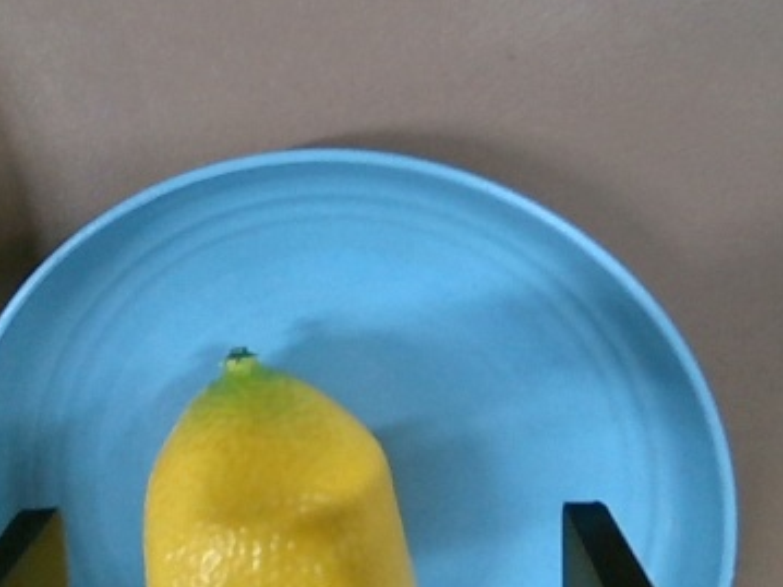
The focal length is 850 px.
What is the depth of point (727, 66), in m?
0.21
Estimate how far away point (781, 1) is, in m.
0.20
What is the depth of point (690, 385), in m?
0.20
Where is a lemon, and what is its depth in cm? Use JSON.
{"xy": [275, 559], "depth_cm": 17.4}
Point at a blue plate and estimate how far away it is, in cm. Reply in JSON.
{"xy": [520, 378], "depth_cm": 21.7}
